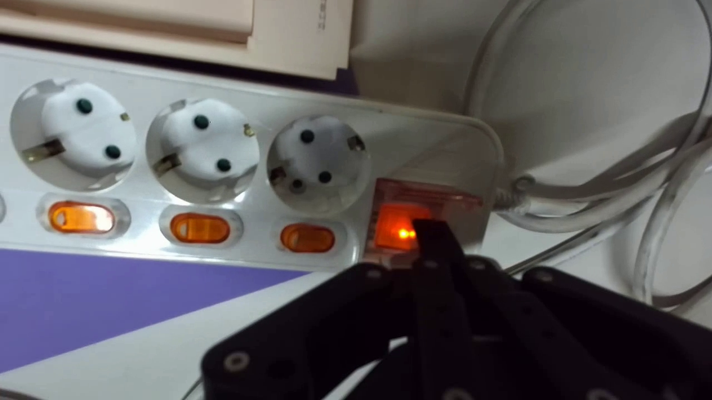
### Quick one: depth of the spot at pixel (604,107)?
211 mm

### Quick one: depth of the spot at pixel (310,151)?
172 mm

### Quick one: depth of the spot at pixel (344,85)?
184 mm

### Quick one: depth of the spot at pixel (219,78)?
144 mm

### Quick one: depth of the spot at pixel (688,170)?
194 mm

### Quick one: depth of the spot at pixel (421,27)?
186 mm

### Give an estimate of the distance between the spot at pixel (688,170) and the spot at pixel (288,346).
206 mm

